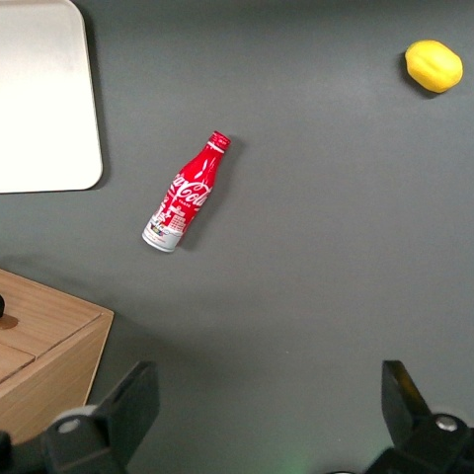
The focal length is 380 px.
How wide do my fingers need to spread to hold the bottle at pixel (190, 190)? around 50 mm
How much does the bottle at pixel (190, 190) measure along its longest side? around 184 mm
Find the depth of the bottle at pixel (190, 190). around 525 mm
